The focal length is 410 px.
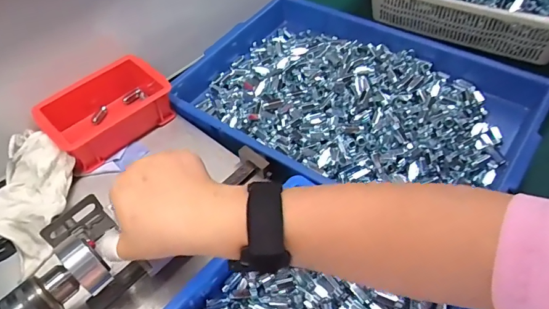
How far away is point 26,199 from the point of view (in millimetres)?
447

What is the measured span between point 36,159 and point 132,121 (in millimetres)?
114

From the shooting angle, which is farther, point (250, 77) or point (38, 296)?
point (250, 77)

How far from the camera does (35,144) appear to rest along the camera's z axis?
1.513 ft

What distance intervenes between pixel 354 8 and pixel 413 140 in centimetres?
32.2

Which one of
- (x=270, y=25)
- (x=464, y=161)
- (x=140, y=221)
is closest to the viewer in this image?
(x=140, y=221)

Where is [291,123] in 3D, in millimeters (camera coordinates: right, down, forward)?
(21, -40, 525)

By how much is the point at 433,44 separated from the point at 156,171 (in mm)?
443

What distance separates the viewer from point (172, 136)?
52.1 centimetres

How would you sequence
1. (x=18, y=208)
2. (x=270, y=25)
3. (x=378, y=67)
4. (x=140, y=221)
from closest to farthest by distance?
(x=140, y=221), (x=18, y=208), (x=378, y=67), (x=270, y=25)

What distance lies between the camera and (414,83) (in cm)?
53.4

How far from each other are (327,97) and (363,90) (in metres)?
0.046

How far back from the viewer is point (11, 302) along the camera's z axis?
30.7 centimetres

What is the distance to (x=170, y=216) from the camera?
30.3cm

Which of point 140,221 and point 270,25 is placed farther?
point 270,25

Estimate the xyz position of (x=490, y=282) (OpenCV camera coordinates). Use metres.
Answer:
(0.137, 0.082, 0.266)

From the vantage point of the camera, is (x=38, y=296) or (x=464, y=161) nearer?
(x=38, y=296)

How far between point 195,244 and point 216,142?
9.06 inches

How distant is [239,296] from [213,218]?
13.9 centimetres

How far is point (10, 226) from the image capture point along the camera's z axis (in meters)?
0.424

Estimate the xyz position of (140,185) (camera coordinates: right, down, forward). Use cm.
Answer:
(-10.3, 2.4, 30.9)

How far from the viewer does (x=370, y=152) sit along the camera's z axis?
1.602ft

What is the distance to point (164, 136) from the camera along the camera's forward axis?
1.715ft
